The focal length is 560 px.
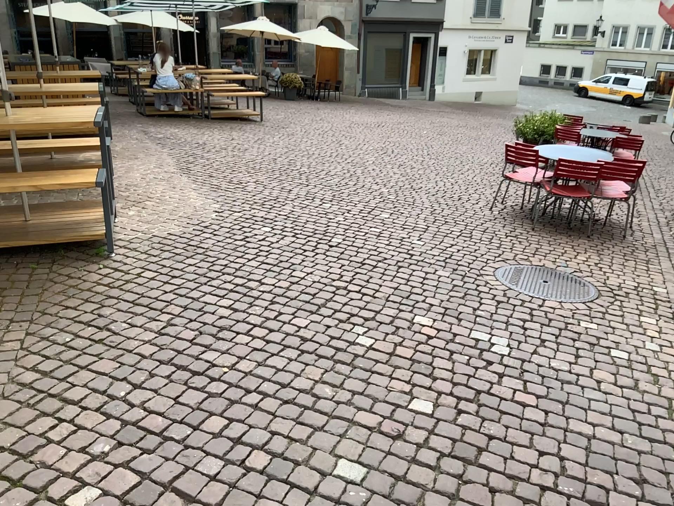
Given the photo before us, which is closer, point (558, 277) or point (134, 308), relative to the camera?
point (134, 308)

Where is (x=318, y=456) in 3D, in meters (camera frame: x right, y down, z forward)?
(-0.05, 0.79, 2.19)

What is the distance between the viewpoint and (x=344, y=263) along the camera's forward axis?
425cm

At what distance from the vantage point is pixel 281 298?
363 cm

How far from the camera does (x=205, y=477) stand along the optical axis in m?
2.03

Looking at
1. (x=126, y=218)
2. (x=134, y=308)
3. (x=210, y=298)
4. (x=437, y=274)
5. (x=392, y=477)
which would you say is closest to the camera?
(x=392, y=477)

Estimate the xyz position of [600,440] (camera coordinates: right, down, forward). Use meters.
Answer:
(1.19, 0.83, 2.48)

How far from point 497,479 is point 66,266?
3029 mm

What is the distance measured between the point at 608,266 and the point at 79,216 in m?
4.11

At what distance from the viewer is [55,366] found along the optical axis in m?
2.62

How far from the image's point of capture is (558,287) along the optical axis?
4207 mm

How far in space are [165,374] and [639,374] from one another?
2.56m

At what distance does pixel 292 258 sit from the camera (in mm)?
4277

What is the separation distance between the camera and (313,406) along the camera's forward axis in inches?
98.9

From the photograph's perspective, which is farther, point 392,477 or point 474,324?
point 474,324

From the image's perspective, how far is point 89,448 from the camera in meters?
2.15

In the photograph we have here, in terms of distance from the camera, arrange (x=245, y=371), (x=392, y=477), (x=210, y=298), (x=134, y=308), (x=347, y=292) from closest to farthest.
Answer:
1. (x=392, y=477)
2. (x=245, y=371)
3. (x=134, y=308)
4. (x=210, y=298)
5. (x=347, y=292)

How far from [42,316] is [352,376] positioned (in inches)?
68.0

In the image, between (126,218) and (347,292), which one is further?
(126,218)

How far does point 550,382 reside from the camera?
2.91m

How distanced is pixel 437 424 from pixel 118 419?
1.35 meters

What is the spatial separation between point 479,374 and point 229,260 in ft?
6.79

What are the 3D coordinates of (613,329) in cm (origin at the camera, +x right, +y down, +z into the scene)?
(185, 50, 368)
